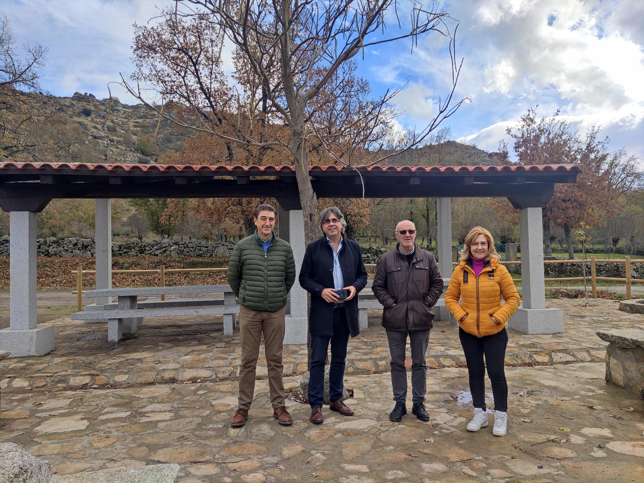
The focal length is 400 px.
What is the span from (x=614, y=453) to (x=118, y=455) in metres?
3.44

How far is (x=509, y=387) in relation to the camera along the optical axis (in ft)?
13.8

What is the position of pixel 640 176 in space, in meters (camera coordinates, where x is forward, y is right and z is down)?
(26.81, 21.25, -4.31)

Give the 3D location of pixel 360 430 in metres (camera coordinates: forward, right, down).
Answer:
(3.16, 0.31, 1.49)

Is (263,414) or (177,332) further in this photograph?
(177,332)

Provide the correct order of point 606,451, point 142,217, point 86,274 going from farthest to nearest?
point 142,217
point 86,274
point 606,451

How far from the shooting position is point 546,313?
645 centimetres

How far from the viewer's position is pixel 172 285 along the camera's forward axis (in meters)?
16.1

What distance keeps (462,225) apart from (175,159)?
15521mm

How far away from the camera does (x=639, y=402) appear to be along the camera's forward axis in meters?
3.75

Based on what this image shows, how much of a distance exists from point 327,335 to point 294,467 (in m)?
0.99

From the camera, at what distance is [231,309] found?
6598 mm

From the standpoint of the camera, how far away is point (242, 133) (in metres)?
4.34

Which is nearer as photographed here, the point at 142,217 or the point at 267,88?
the point at 267,88

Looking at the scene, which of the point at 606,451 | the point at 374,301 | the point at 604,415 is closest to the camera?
the point at 606,451

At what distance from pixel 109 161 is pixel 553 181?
42.5m

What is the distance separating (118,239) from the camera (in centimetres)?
2814

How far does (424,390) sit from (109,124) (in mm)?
61299

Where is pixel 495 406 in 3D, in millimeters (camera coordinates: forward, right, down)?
(3092, 1335, 1270)

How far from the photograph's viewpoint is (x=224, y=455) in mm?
2797

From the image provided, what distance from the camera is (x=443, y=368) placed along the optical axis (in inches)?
196

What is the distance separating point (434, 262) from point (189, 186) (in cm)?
423
